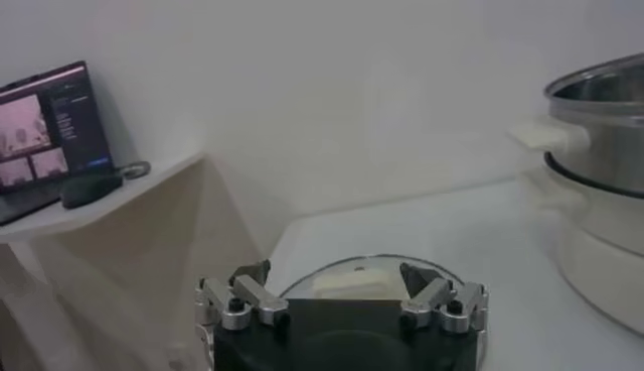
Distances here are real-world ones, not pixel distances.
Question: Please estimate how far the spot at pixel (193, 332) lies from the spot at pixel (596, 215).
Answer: roughly 101.5cm

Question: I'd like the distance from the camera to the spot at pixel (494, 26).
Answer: roughly 59.0cm

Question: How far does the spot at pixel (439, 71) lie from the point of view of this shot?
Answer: roughly 63.1cm

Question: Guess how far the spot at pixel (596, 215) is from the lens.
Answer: roughly 29.6cm

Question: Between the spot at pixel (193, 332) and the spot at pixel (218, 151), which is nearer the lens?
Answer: the spot at pixel (218, 151)

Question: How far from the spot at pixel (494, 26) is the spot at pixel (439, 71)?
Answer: roughly 11.6cm

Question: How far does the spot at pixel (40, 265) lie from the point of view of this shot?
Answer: roughly 99.3cm

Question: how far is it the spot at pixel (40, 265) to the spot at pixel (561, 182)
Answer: roughly 130.4cm

